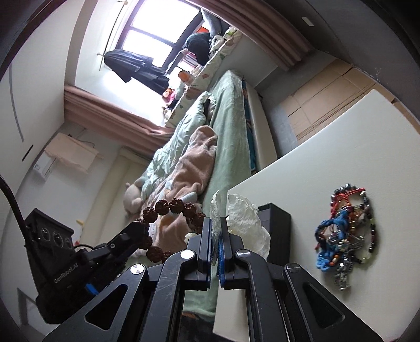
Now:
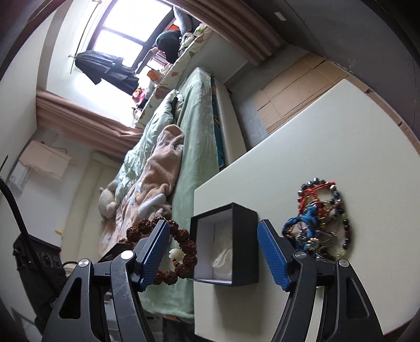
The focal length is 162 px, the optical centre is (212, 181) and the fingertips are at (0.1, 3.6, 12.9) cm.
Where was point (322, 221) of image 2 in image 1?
[352, 225]
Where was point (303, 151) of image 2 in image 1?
[336, 157]
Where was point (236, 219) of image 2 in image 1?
[273, 219]
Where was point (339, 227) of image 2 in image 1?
[367, 231]
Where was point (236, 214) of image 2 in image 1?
[273, 214]
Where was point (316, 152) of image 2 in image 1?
[348, 159]
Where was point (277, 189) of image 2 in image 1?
[311, 192]
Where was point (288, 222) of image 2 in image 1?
[321, 224]
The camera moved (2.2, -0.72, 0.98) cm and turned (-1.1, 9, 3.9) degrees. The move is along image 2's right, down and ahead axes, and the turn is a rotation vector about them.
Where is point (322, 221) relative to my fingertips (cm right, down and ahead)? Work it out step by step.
In image 1: (352, 225)
Lens distortion: too large to triangulate
Depth ≈ 15.4 cm
Right of the camera ≈ 12.9 cm
Down from the camera ≈ 4.7 cm
From the fingertips = (right, down, depth) - fingertips = (12.9, 4.7, 15.4) - (0.1, 3.6, 12.9) = (12.8, 1.1, 2.5) cm
Between the fingers? no
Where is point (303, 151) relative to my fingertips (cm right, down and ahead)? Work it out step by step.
In image 1: (336, 157)
Lens distortion: too large to triangulate
Depth ≈ 21.9 cm
Right of the camera ≈ 13.9 cm
Down from the camera ≈ -4.6 cm
From the fingertips = (right, down, depth) - fingertips = (13.9, -4.6, 21.9) - (0.1, 3.6, 12.9) = (13.8, -8.2, 9.0) cm
Between the fingers? no
